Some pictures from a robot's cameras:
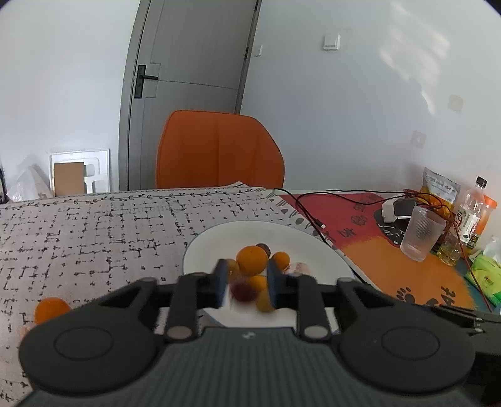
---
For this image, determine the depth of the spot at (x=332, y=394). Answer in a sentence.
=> From the viewpoint of this photo, the spot at (x=332, y=394) is 1.4 in away.
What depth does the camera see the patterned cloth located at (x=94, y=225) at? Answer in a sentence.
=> The camera is separated from the patterned cloth located at (x=94, y=225) by 12.3 in.
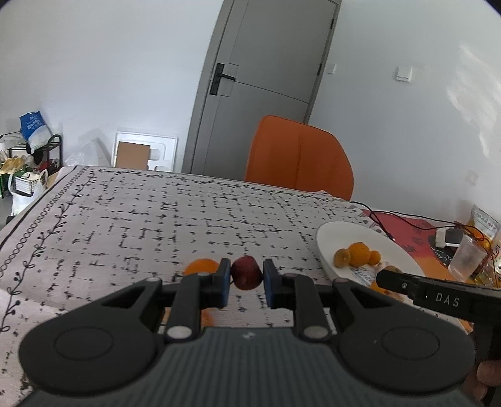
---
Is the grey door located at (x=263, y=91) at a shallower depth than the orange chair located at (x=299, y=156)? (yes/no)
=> No
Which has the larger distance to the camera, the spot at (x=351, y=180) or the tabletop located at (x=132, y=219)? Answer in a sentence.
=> Between the spot at (x=351, y=180) and the tabletop located at (x=132, y=219), the greater distance from the camera belongs to the spot at (x=351, y=180).
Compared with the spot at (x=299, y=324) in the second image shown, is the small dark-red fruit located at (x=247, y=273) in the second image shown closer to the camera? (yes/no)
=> No
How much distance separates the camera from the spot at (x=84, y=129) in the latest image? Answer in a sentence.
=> The estimated depth of the spot at (x=84, y=129) in the latest image from the camera is 52.6 in.
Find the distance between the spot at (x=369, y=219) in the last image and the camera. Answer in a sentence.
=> Seen from the camera, the spot at (x=369, y=219) in the last image lies at a depth of 20.4 in.
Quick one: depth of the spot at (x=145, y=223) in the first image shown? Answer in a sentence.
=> The z-distance from the camera to the spot at (x=145, y=223) in the first image shown is 13.8 in.
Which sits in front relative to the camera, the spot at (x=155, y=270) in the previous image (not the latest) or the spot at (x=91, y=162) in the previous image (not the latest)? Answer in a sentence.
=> Between the spot at (x=91, y=162) in the previous image (not the latest) and the spot at (x=155, y=270) in the previous image (not the latest), the nearer to the camera turns out to be the spot at (x=155, y=270) in the previous image (not the latest).
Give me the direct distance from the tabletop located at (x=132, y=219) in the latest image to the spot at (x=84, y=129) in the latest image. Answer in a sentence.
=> The distance from the tabletop located at (x=132, y=219) in the latest image to the spot at (x=84, y=129) in the latest image is 62.6 in.
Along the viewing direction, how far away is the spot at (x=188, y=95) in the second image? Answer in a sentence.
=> The range from the camera to the spot at (x=188, y=95) in the second image is 57.1 in.
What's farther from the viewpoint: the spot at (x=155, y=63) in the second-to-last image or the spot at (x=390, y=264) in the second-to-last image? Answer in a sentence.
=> When the spot at (x=155, y=63) in the second-to-last image and the spot at (x=390, y=264) in the second-to-last image are compared by camera distance, the farther is the spot at (x=155, y=63) in the second-to-last image.
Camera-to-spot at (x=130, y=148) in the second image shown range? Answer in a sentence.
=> The estimated depth of the spot at (x=130, y=148) in the second image shown from the camera is 57.8 in.
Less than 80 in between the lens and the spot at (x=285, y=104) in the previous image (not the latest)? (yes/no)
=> Yes
